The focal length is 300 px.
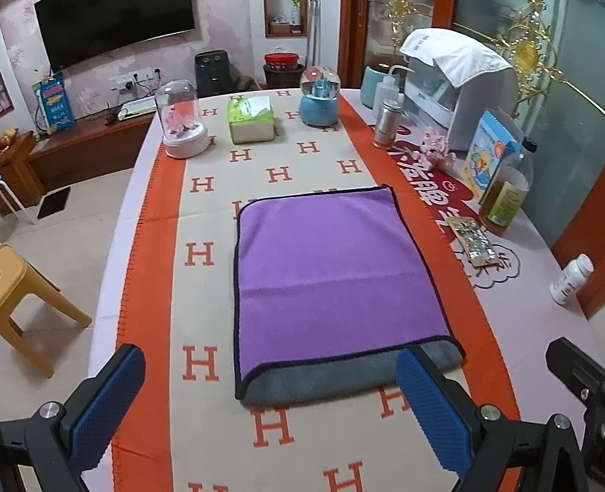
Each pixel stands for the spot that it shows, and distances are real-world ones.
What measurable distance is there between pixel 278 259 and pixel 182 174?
0.30 metres

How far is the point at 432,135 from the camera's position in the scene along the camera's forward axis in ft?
1.95

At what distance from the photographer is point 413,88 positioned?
28.12 inches

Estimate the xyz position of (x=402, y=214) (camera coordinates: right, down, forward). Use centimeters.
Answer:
(18.4, -5.8, 52.5)

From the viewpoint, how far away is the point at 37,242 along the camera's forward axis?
4.519ft

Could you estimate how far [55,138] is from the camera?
5.094ft

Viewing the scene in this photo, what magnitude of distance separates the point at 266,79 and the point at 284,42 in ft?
1.13

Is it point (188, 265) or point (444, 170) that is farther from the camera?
point (444, 170)

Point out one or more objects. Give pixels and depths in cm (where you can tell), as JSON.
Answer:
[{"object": "towel", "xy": [333, 273], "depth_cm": 42.6}, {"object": "orange-and-cream H-patterned cloth", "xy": [279, 424], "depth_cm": 29.2}, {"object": "glass dome", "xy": [184, 122]}, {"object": "snow globe", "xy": [321, 98], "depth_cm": 66.8}, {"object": "tissue box", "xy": [251, 120], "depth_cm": 61.5}]

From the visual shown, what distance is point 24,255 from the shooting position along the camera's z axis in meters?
1.30

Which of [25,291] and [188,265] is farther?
[25,291]

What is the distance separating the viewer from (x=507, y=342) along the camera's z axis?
1.202ft

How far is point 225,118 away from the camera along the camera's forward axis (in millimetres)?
745

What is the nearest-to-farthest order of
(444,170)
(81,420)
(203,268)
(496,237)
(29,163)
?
1. (81,420)
2. (203,268)
3. (496,237)
4. (444,170)
5. (29,163)

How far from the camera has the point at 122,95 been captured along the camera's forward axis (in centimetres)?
173.4

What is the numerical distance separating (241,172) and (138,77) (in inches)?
73.07

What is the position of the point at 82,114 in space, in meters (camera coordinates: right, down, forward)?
(-1.671, -1.075, 1.711)

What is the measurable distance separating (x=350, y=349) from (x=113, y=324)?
32.6 cm
